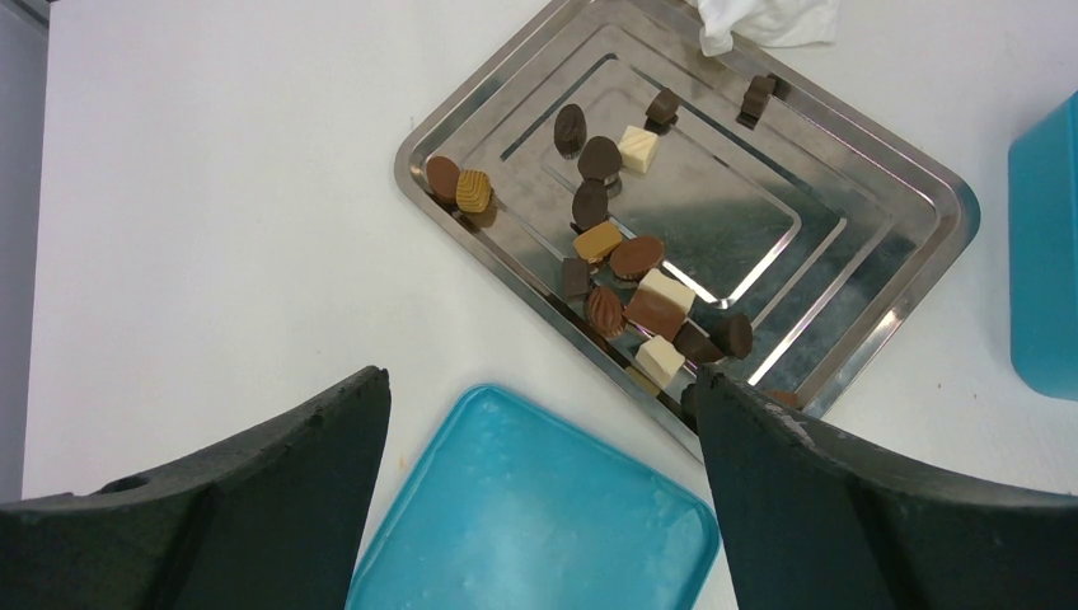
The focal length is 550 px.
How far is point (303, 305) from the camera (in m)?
0.404
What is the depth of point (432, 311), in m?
0.391
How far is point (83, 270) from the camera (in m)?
0.436
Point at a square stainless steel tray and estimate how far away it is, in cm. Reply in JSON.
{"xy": [814, 221], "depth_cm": 37.5}
